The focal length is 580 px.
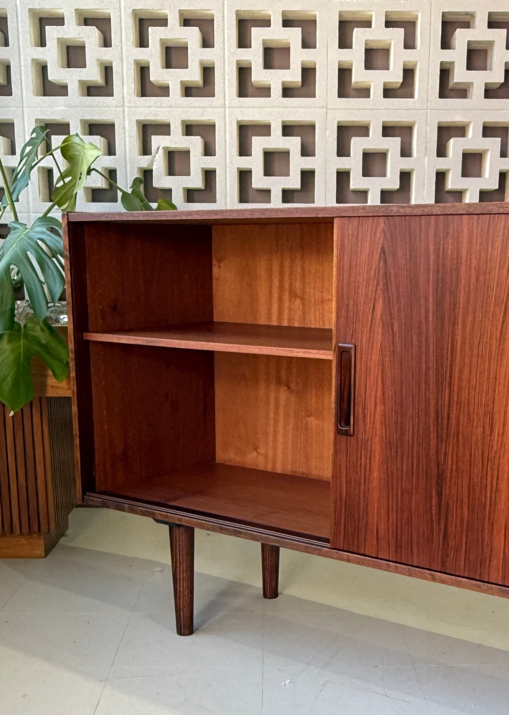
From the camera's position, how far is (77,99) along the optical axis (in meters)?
1.81

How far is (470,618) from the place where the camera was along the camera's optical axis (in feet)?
4.81

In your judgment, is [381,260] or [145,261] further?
[145,261]

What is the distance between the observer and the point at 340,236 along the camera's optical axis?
980mm

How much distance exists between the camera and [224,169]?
5.93ft

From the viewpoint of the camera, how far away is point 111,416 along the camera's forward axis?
4.40 ft

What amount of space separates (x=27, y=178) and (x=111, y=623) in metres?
1.17

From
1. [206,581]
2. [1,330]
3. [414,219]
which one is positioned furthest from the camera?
[206,581]

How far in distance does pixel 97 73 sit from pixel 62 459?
47.1 inches

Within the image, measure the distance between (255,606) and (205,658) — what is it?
0.24 m

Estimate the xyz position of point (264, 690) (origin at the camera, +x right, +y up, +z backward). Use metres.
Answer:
(0.02, -0.69, -1.19)

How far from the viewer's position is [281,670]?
1.25m

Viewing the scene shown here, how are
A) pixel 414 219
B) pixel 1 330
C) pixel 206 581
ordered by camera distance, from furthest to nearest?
pixel 206 581 → pixel 1 330 → pixel 414 219

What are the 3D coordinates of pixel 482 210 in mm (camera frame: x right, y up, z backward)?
(345, 223, -875)

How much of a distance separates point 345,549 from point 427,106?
4.35ft

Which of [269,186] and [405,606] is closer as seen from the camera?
[405,606]

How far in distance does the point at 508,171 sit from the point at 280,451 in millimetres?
1091

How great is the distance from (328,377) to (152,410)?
1.44ft

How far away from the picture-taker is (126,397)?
1.37 metres

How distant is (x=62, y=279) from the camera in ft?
4.12

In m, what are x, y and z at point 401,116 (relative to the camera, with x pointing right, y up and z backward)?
(0.44, 0.72, -1.72)

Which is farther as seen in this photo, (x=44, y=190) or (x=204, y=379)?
(x=44, y=190)

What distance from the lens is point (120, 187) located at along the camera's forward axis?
6.11ft
